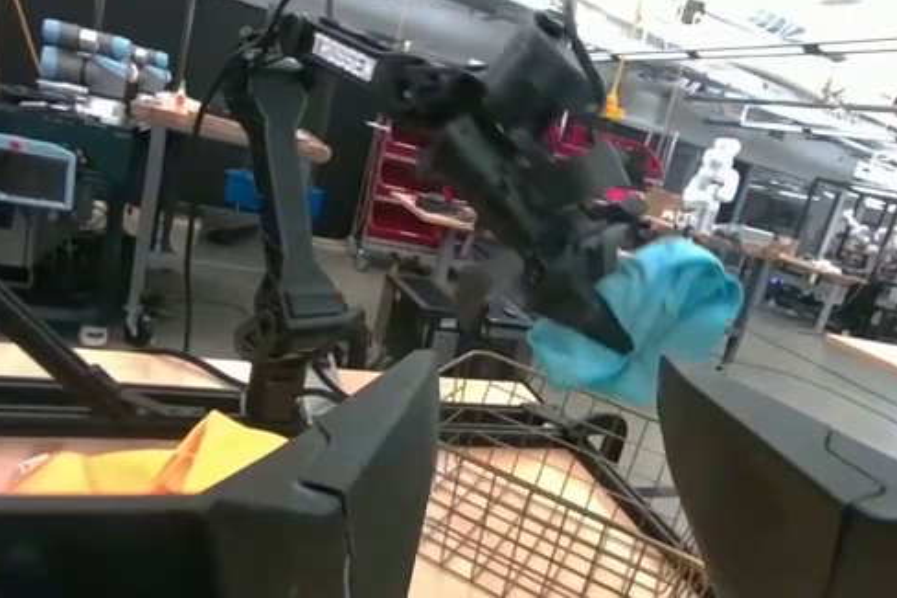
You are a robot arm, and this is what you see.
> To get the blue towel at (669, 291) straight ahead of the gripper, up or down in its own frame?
Down.
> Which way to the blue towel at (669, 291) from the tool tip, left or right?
Right.
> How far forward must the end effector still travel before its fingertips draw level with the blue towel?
Approx. 274 mm.
